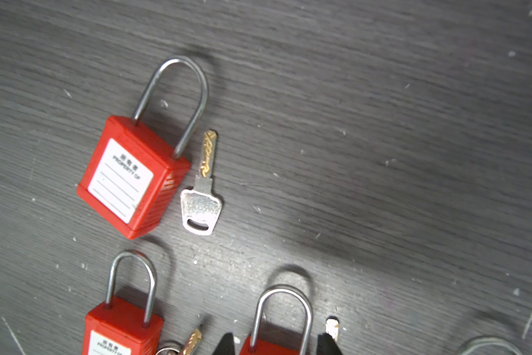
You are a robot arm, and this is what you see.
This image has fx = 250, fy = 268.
Input: In this image, should the gripper shift left or right to narrow the gap between itself and the red padlock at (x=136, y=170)?
Output: left
Input: Could you check whether the silver key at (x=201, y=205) is right or left of the gripper in this image?
Output: left
